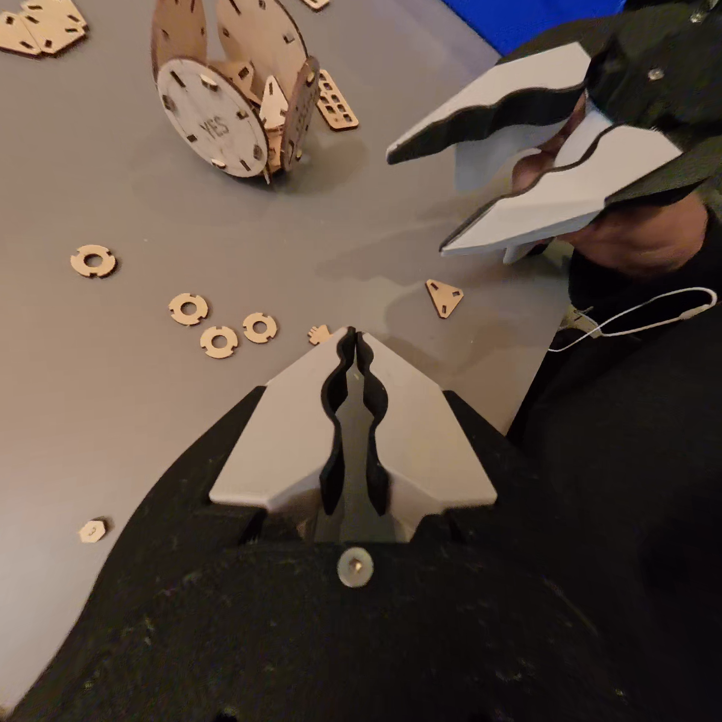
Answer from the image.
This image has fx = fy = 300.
(1) Given the wooden ball-like assembly at (235, 97) and pixel (386, 444), return the one farther from the camera.
Solution: wooden ball-like assembly at (235, 97)
(2) I need the actual distance from the wooden ball-like assembly at (235, 97) to pixel (667, 266), not the on-screen one. Measure in cm. Just the number.
Solution: 27.4
(3) Quick one: pixel (490, 191) nearer the lens than pixel (193, 300)?
Solution: no
(4) camera to pixel (667, 266) distance pls
Measure in cm. Just the number.
Solution: 20.2
(5) I want to know how far pixel (322, 375) is from the camera. Measure in cm. Just the number.
Solution: 10.1
(6) How far back from the lens is pixel (458, 87) (cm)? Just the number.
Solution: 28.6
(7) What's the z-distance of pixel (405, 172) from the camera (cm)? Just the number.
Solution: 23.5
